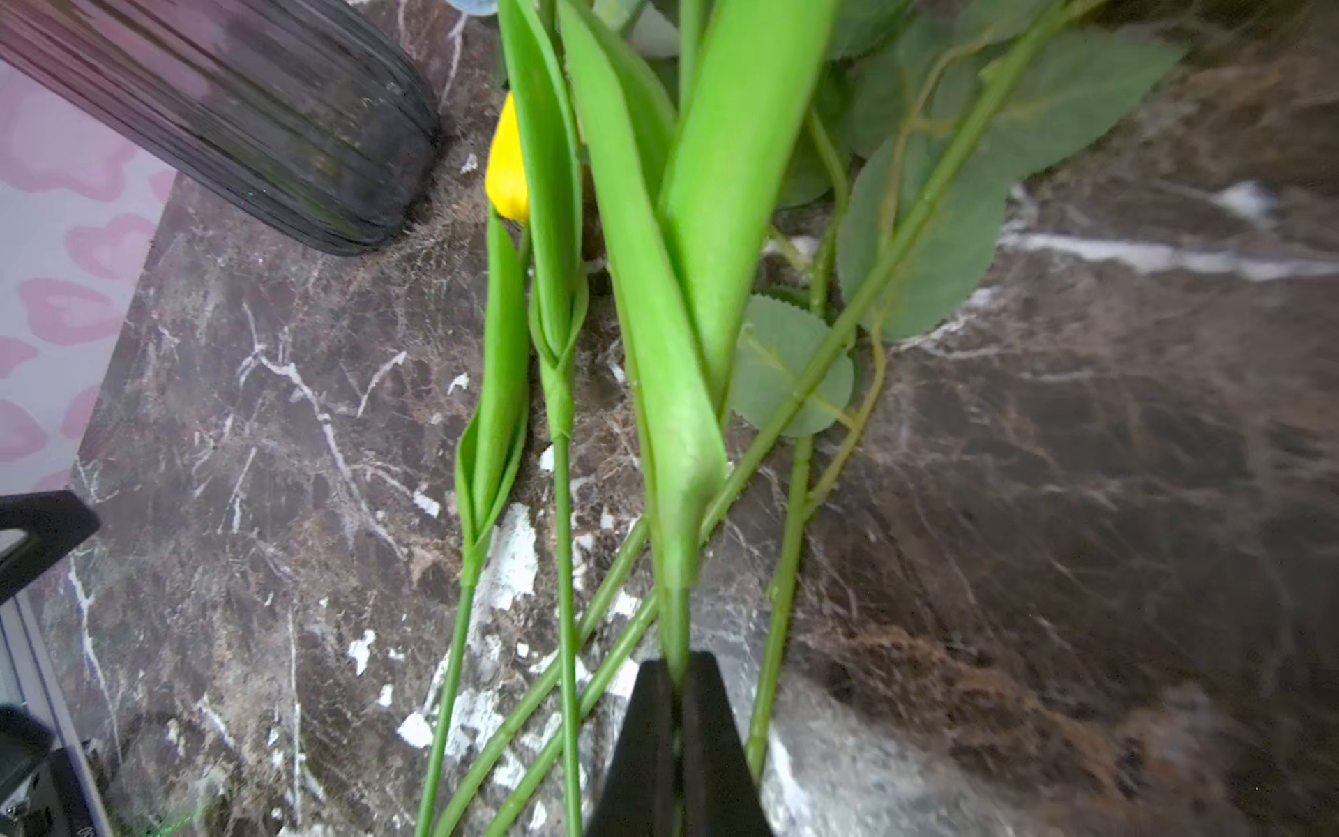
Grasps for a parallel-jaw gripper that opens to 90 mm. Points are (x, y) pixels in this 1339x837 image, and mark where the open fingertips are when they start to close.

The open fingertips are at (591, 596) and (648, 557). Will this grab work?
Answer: No

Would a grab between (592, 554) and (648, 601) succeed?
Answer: Yes

